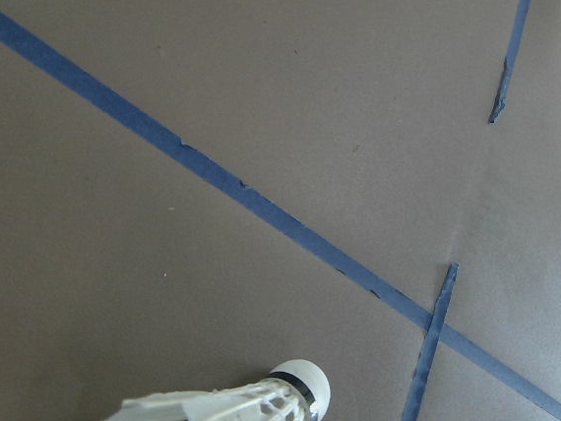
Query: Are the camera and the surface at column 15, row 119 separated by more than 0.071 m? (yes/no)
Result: yes
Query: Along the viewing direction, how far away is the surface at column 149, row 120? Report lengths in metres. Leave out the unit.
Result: 0.200
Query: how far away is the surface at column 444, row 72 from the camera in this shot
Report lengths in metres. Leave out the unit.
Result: 0.314
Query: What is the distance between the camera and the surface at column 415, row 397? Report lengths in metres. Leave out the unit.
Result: 0.250
